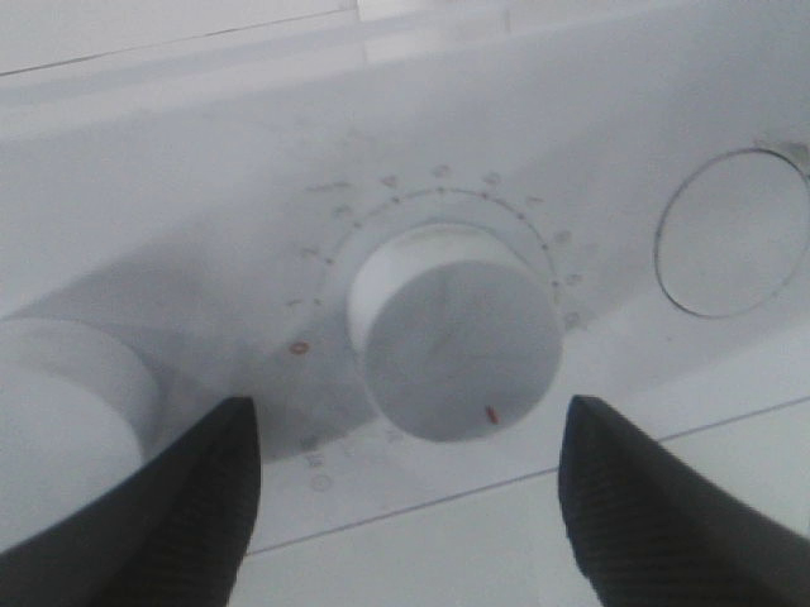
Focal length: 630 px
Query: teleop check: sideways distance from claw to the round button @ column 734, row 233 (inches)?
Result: About 2.7 in right.
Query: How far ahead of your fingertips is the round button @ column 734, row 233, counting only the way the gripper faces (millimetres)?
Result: Looks like 22 mm.
